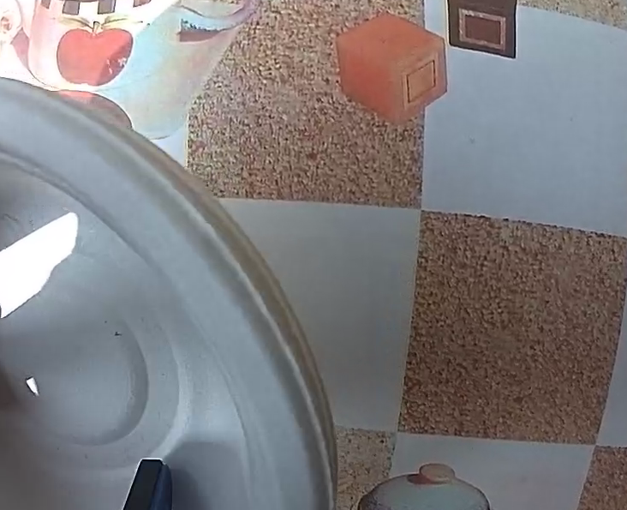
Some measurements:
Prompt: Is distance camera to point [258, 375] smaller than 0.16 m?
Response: yes

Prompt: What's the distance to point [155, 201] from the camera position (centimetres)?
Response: about 6.7 cm

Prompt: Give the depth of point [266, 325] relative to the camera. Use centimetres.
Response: about 6.9 cm

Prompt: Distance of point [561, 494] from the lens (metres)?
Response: about 0.124 m

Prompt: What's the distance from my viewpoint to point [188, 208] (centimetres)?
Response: about 6.8 cm

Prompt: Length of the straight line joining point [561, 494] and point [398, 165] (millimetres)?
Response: about 98 mm

